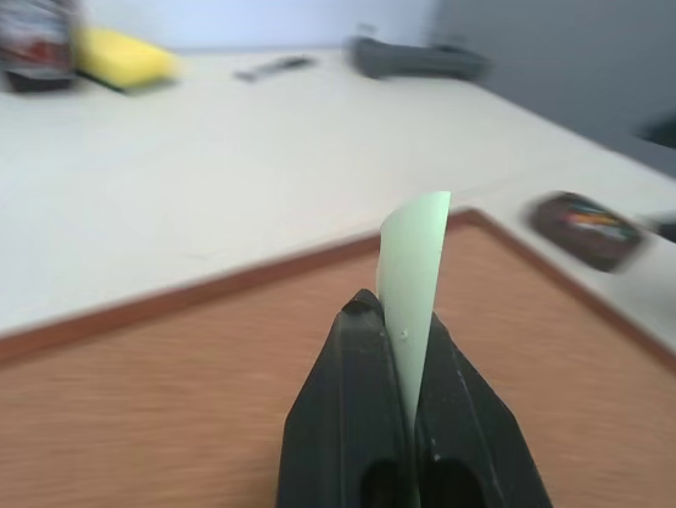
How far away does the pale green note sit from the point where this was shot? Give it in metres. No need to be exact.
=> 0.08 m
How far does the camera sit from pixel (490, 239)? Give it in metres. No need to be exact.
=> 0.38 m
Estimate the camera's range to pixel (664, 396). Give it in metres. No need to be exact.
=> 0.27 m
